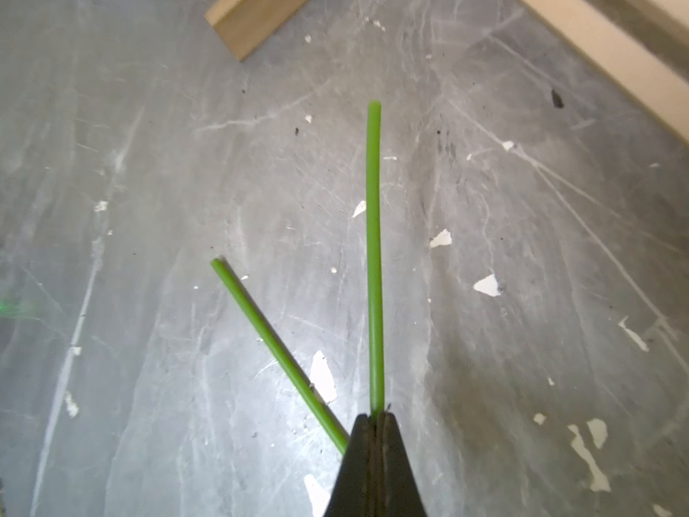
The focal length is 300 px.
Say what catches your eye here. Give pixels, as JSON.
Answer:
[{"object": "green flower stem", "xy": [374, 249]}]

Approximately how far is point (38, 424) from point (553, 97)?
1.058 feet

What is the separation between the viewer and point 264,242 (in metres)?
0.17

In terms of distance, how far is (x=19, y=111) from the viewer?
0.794ft

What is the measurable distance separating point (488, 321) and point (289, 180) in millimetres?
122

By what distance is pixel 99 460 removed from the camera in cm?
17.1

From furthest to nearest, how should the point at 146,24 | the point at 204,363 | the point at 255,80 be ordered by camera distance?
the point at 146,24 → the point at 255,80 → the point at 204,363

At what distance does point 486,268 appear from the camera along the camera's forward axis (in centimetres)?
13.2

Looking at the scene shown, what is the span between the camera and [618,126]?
12.6 centimetres

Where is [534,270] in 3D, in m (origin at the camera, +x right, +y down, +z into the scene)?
(0.085, 0.005, 0.126)

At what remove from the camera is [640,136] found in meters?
0.12

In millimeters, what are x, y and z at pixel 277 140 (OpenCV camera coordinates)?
(-37, -63, 175)

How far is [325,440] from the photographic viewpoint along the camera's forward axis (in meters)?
0.14

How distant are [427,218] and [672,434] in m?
0.12

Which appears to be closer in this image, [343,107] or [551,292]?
[551,292]

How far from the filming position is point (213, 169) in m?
0.18

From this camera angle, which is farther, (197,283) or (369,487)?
(197,283)

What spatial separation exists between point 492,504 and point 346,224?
0.426 feet
